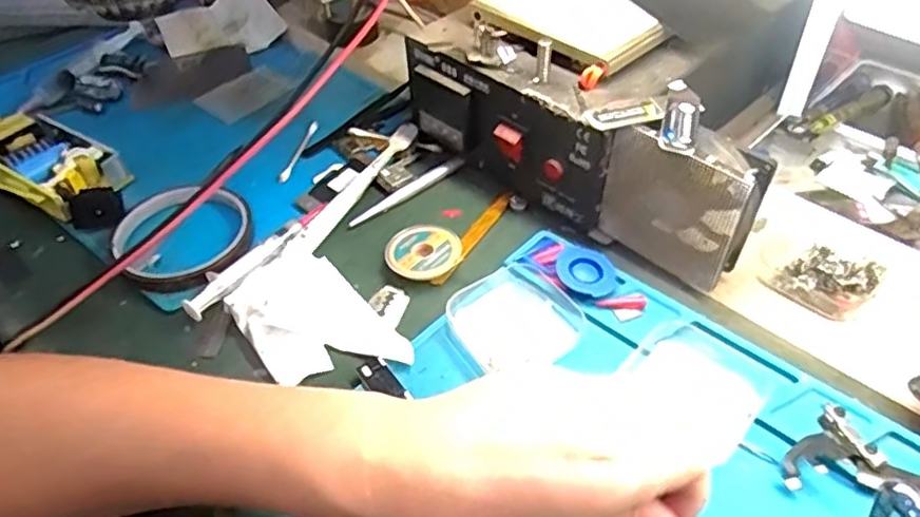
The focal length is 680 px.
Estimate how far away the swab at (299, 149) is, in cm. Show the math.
Edge pixels: (318, 121), (280, 183)
Physical size: about 5.4 cm
Size in the image = sqrt((318 - 280)^2 + (183 - 121)^2) = 73 px
Depth = focal length * physical size / size in the image = 680 * 5.4 / 73 = 50.3 cm
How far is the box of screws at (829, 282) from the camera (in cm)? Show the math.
Edge pixels: (758, 279), (885, 268)
Physical size: about 7.4 cm
Size in the image = sqrt((885 - 758)^2 + (279 - 268)^2) = 127 px
Depth = focal length * physical size / size in the image = 680 * 7.4 / 127 = 39.6 cm
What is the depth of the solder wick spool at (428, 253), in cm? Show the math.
Edge pixels: (383, 253), (463, 253)
Physical size: about 4.9 cm
Size in the image = 463 - 383 = 80 px
Depth = focal length * physical size / size in the image = 680 * 4.9 / 80 = 41.7 cm
